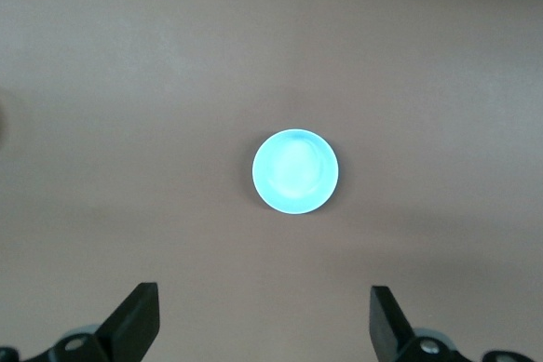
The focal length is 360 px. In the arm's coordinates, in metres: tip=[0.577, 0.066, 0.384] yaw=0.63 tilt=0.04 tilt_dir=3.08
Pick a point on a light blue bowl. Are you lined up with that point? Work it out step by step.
Light blue bowl: pixel (295, 165)
Spot straight below the gripper: (289, 179)
Offset right in the image ≈ 0.010 m
Offset up in the image ≈ 0.022 m
Image right, in the arm's axes = (cos(yaw), sin(yaw)) = (cos(0.63), sin(0.63)) = (0.808, 0.589)
Image up, in the arm's axes = (-sin(yaw), cos(yaw)) = (-0.589, 0.808)
Move = offset right × image right + offset up × image up = 0.010 × (0.808, 0.589) + 0.022 × (-0.589, 0.808) = (-0.005, 0.024) m
Goal = tip + move = (0.577, 0.066) + (-0.005, 0.024) = (0.572, 0.090) m
Distance to move = √((-0.005)² + 0.024²) = 0.025 m
Lined up (within 0.02 m)? 0.025 ≥ 0.02, so no
